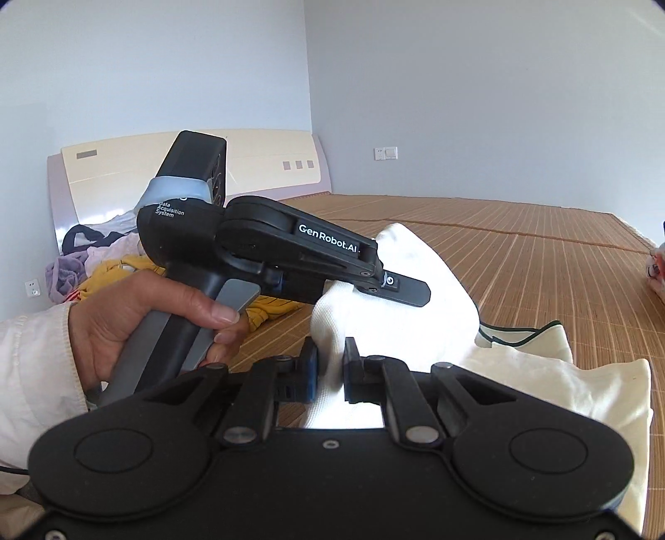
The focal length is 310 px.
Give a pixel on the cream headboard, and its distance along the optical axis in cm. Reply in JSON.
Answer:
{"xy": [258, 162], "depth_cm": 182.9}

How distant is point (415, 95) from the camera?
169.1cm

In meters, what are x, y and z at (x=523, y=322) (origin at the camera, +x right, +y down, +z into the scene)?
(0.238, 0.063, 0.325)

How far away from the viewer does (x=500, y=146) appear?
1466mm

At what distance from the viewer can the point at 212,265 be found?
16.5 cm

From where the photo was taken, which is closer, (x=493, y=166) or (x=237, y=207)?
(x=237, y=207)

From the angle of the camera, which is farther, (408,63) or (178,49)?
(408,63)

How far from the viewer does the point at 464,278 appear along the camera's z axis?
48.2cm

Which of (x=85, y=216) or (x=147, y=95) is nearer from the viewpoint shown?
(x=85, y=216)

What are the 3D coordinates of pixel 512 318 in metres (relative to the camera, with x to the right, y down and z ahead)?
(0.232, 0.059, 0.340)

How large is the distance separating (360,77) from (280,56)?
2.092ft

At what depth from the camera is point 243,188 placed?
1.757 metres

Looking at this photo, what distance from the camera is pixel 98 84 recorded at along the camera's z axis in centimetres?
101.9

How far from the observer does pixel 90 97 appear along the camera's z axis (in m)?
1.011

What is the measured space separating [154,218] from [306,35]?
271.0cm

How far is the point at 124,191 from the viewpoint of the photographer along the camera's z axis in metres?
1.233

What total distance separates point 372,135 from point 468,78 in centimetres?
78.8

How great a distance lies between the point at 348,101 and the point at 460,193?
1051 mm

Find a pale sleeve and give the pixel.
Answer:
(29, 374)
